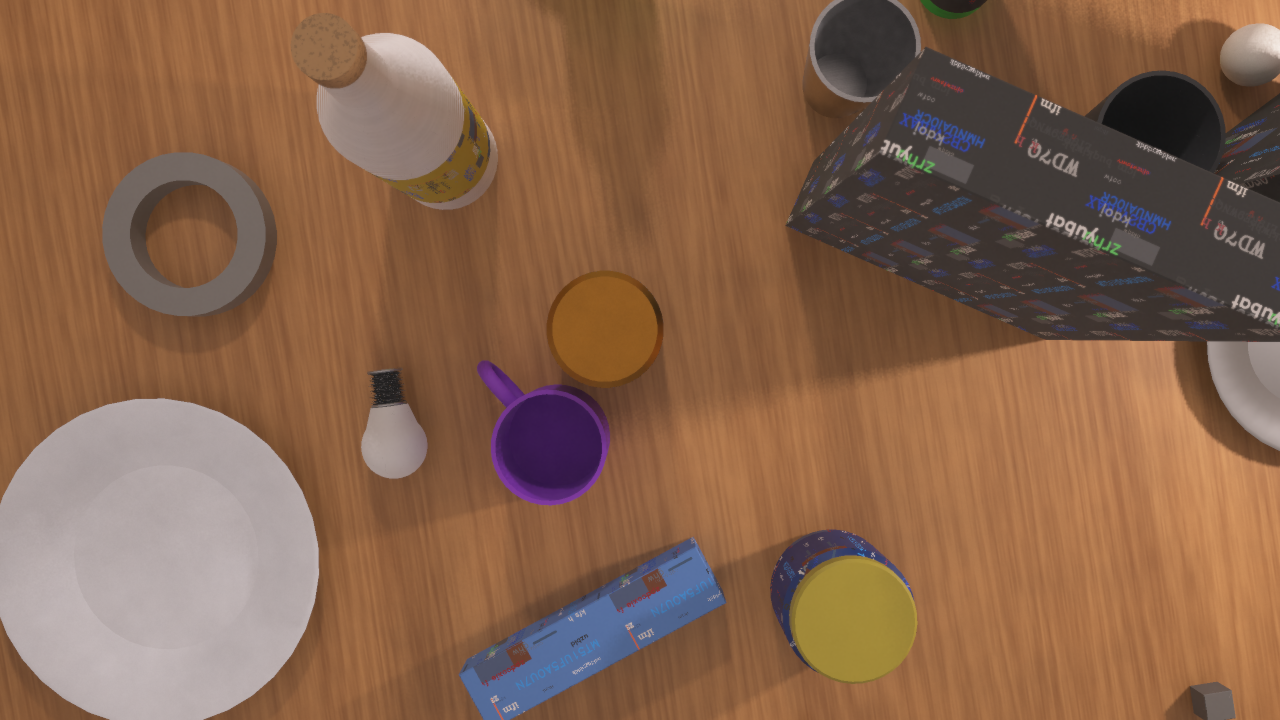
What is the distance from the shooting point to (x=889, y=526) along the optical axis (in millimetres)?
793

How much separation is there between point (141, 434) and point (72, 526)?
0.087 m

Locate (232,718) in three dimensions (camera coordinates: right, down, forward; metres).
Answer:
(-0.299, 0.263, 0.797)

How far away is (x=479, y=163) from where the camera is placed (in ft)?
2.358

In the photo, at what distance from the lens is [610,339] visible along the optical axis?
0.680 m

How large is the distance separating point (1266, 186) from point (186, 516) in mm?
732

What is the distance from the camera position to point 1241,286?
1.561 ft

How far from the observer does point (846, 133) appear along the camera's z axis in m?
0.645

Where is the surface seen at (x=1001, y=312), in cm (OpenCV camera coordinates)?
(25.1, -3.3, 75.2)

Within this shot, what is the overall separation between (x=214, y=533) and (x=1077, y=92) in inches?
27.68

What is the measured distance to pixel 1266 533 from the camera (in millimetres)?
792

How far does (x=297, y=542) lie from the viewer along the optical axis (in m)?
0.776

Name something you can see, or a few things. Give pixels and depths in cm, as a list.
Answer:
- cup (857, 54): 77.3 cm
- can (605, 329): 68.0 cm

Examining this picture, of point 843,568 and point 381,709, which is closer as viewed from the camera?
point 843,568

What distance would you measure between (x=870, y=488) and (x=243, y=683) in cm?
47.2

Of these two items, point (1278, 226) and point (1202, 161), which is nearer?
point (1278, 226)

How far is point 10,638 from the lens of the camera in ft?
2.533

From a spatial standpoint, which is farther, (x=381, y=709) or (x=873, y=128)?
(x=381, y=709)
